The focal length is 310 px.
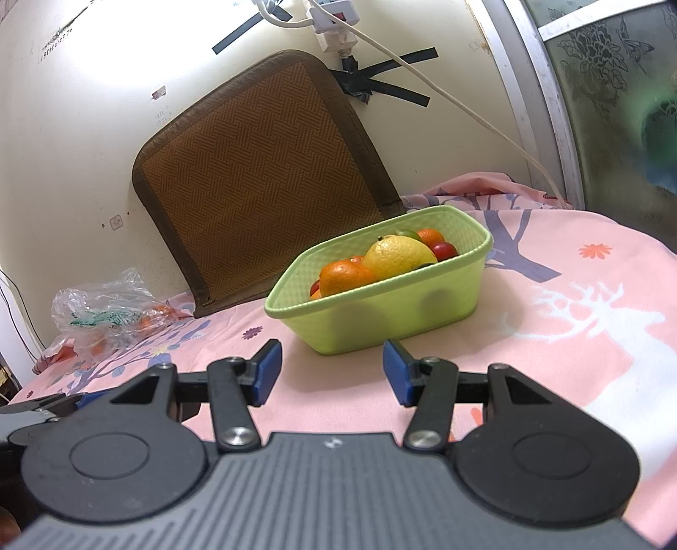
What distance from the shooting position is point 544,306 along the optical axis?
18.2 cm

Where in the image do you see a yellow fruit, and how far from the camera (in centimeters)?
(398, 258), 22.8 centimeters

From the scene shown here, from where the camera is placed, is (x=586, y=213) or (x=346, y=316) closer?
(x=346, y=316)

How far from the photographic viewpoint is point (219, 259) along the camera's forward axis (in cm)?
52.3

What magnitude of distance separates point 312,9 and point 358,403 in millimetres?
469

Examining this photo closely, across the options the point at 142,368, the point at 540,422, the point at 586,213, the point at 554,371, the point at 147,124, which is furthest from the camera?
the point at 147,124

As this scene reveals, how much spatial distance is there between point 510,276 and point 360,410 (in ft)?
0.543

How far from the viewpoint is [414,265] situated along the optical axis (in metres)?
0.226

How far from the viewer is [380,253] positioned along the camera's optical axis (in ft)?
0.773

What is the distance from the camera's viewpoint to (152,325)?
1.609 feet

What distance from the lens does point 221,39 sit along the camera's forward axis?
406mm

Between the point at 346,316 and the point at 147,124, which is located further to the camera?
the point at 147,124

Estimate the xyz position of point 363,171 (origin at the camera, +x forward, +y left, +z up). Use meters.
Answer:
(0.459, -0.050, 0.150)

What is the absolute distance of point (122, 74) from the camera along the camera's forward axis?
0.419 m

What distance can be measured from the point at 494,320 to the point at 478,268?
40 mm

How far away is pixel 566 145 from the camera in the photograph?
375 millimetres

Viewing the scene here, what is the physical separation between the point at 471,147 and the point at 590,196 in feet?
0.755

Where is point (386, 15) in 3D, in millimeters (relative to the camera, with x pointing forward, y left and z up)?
(387, -94, 423)
